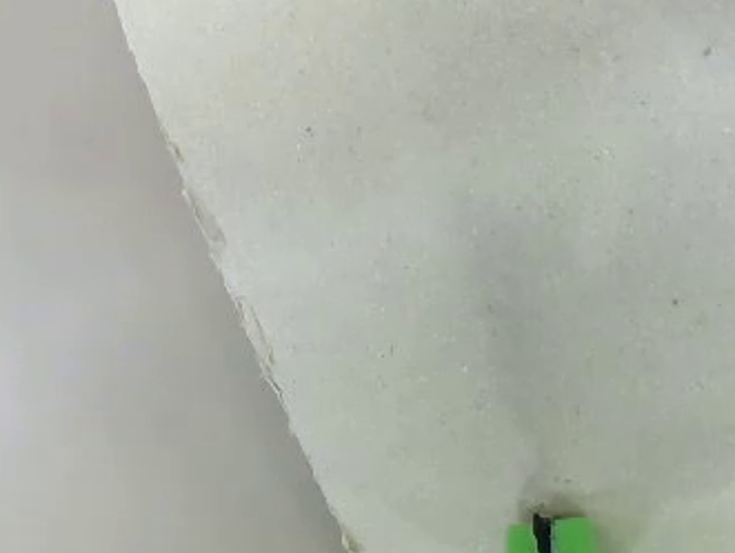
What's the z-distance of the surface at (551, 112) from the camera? approx. 12.8 cm
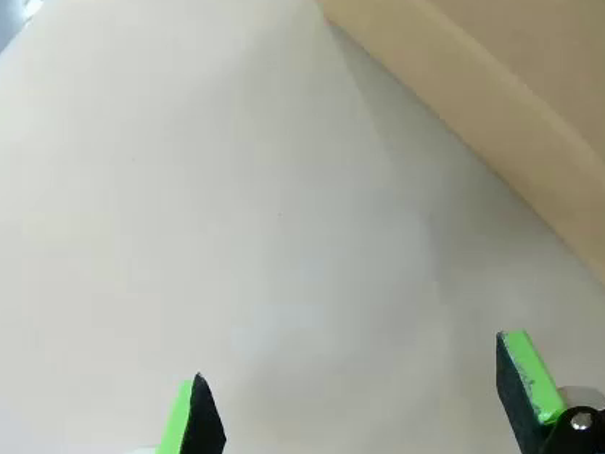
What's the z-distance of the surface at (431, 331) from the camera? approx. 23.8 cm
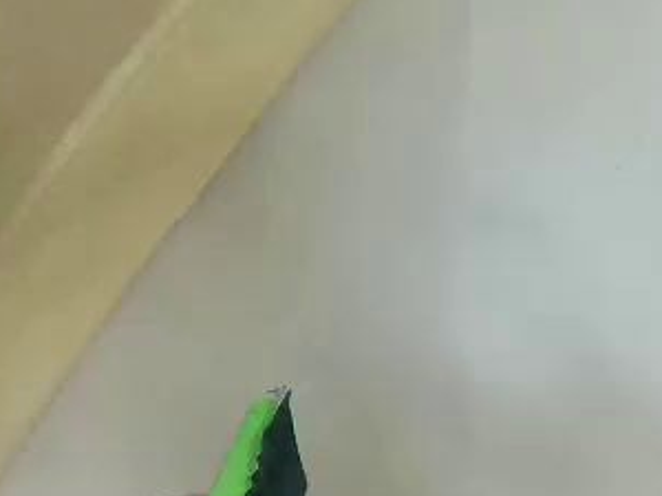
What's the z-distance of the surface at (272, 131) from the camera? approx. 26.1 cm
